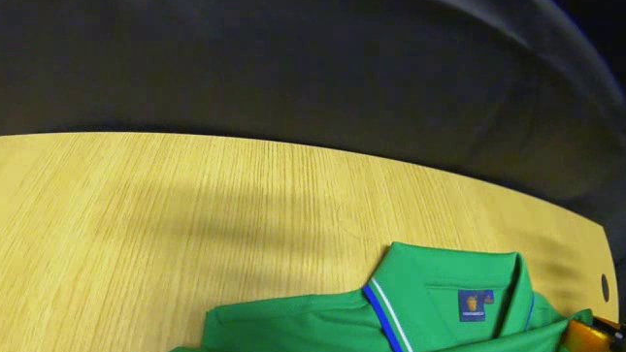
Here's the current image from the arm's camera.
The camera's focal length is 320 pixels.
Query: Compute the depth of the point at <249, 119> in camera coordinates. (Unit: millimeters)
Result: approximately 257 millimeters
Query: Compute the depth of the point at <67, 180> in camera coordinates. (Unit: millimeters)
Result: approximately 185 millimeters
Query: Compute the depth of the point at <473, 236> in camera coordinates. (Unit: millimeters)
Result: approximately 239 millimeters
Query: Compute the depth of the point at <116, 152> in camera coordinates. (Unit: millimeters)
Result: approximately 219 millimeters
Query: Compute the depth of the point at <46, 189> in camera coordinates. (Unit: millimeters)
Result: approximately 174 millimeters
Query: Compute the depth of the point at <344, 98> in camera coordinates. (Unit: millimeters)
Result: approximately 244 millimeters
